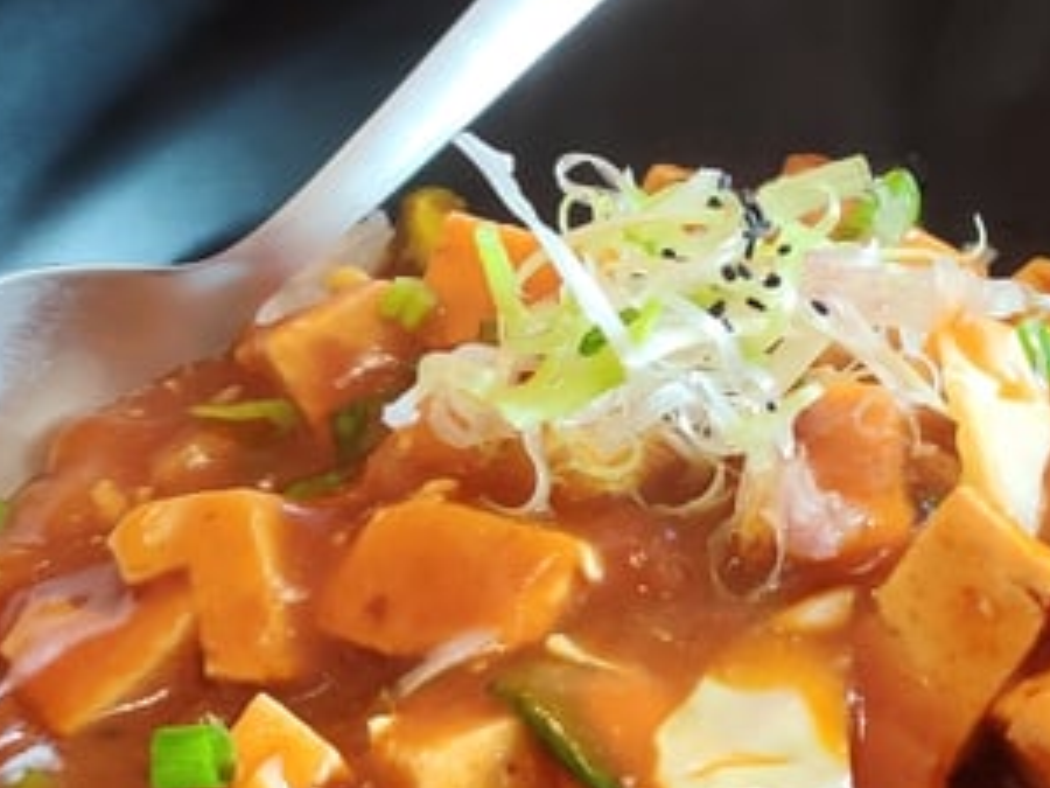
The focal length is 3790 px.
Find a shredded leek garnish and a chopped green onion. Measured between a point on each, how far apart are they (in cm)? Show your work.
Shredded leek garnish: at (698, 320), depth ≈ 33.4 cm
Chopped green onion: at (572, 751), depth ≈ 30.6 cm
Offset in the image plane ≈ 3.7 cm
Depth offset = 33.4 − 30.6 = 2.8 cm
Straight-line distance = √(offset in the image plane² + depth offset²) = √(3.7² + 2.8²) = 4.6 cm
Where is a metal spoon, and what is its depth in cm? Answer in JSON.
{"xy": [176, 313], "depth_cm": 36.1}
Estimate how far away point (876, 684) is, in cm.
31.5
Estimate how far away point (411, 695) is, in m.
0.314
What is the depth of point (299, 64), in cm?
37.6
